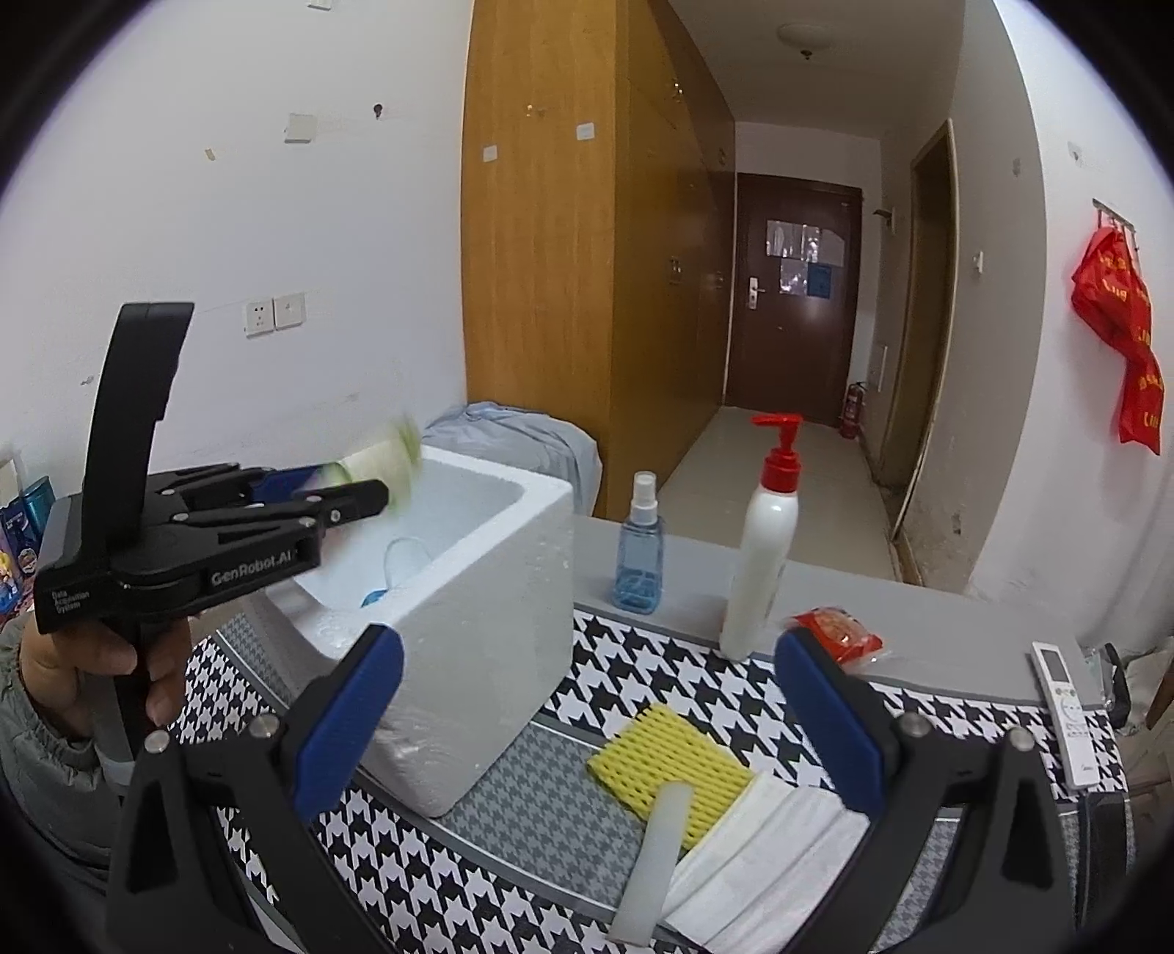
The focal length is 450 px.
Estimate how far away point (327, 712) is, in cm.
7.0
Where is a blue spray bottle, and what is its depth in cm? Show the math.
Location: (642, 534)
Opposite edges: (619, 540), (663, 545)
Apparent span = √((663 − 619)² + (545 − 540)²) = 44 px
Physical span ≈ 3.8 cm
Depth = focal length × physical span / apparent span = 450 × 3.8 / 44 = 38.9 cm
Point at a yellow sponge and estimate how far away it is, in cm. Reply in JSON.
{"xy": [658, 750], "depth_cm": 25.6}
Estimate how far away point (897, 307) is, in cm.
213.8
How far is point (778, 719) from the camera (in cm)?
28.6
